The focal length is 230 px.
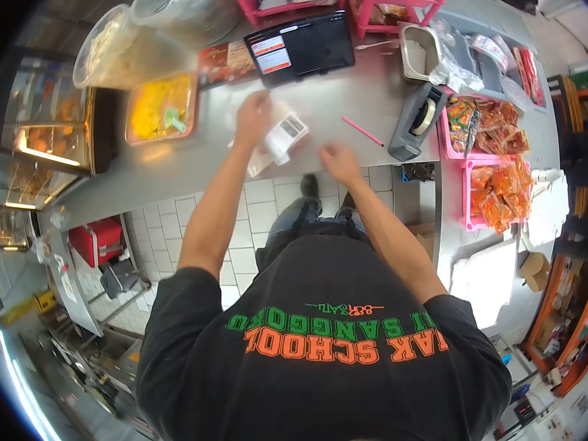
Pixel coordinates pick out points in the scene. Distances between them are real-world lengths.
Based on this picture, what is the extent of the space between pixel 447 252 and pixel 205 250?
2.079 feet

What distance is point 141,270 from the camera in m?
1.44

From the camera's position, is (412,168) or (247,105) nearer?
(247,105)

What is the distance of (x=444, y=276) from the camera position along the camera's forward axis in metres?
0.58

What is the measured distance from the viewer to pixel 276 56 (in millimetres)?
437

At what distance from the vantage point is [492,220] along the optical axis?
0.45 metres

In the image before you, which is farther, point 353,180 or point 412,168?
point 412,168

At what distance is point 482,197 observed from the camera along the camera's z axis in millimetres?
477

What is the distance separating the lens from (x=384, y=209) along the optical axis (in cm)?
41.2

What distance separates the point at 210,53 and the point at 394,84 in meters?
0.54

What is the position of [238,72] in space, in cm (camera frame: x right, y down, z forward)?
(-16.1, -39.9, 50.4)

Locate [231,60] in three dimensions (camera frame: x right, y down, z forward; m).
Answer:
(-0.186, -0.447, 0.501)

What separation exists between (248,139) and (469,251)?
685 millimetres

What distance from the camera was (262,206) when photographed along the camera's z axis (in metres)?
1.44

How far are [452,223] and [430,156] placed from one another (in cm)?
20.8

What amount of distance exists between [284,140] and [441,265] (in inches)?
22.29

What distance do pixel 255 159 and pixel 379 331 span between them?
1.411 feet

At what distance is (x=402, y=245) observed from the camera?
38.0 cm

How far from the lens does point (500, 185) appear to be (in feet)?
1.39

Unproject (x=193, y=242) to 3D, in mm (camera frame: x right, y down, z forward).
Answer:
(-154, 34, 321)
